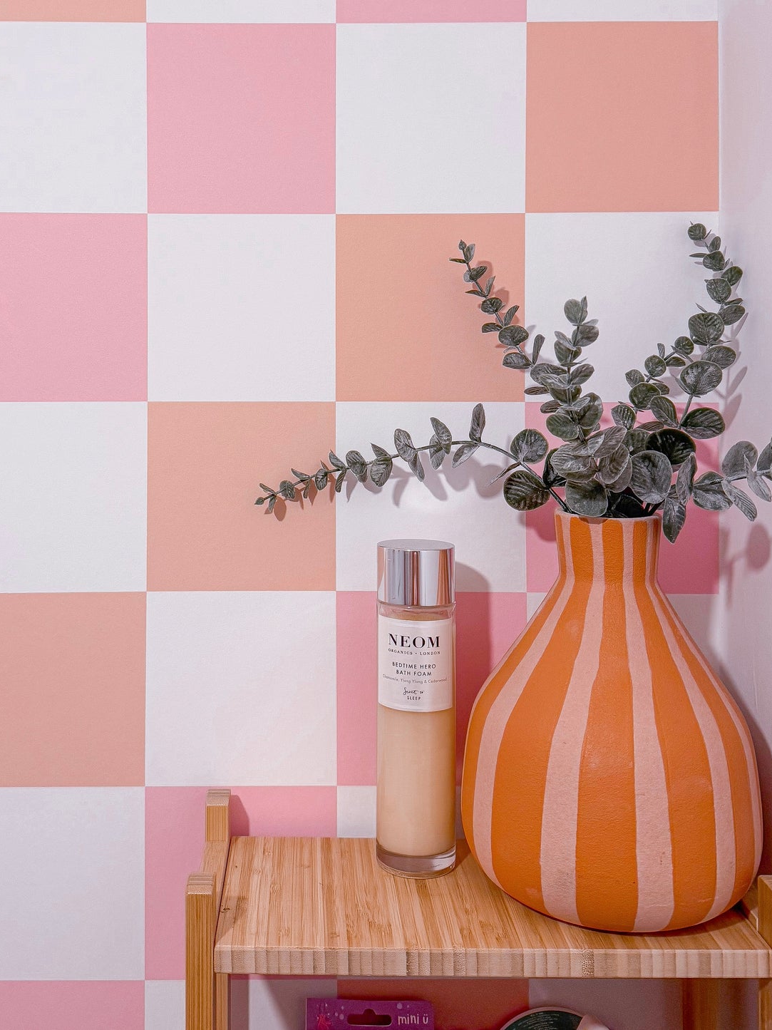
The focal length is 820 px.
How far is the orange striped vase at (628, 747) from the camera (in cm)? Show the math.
Edge pixels: (610, 517), (612, 932)
Real size ≈ 30.7 cm
Size in the image = √((612 - 610)² + (932 - 517)²) = 415 px
Distance = focal length × real size / size in the image = 820 × 30.7 / 415 = 60.7 cm
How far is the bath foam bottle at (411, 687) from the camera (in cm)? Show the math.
Edge pixels: (415, 539), (415, 876)
Real size ≈ 28.5 cm
Size in the image = 876 - 539 = 337 px
Distance = focal length × real size / size in the image = 820 × 28.5 / 337 = 69.3 cm
